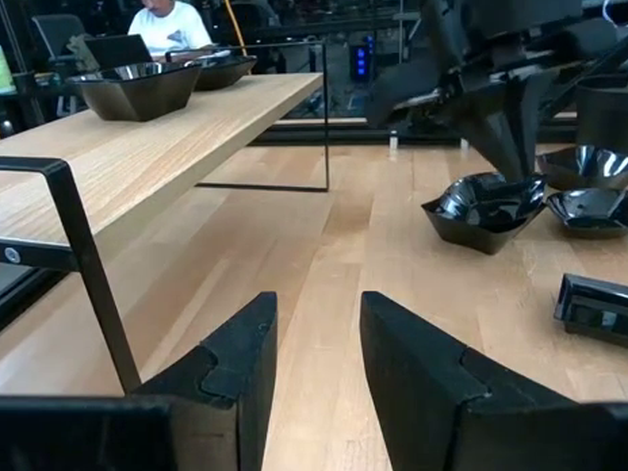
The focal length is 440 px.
**Question:** Before approaching the glossy square plate near (616,313), how far must I move horizontally and vertically to be lined up?
A: left 23 cm, then up 10 cm B: right 23 cm, then up 10 cm C: left 23 cm, then down 10 cm D: right 23 cm, then down 10 cm
**Answer:** D: right 23 cm, then down 10 cm

**Question:** What distance separates the glossy square plate near (616,313) from the camera?
A: 31 cm B: 56 cm
**Answer:** A: 31 cm

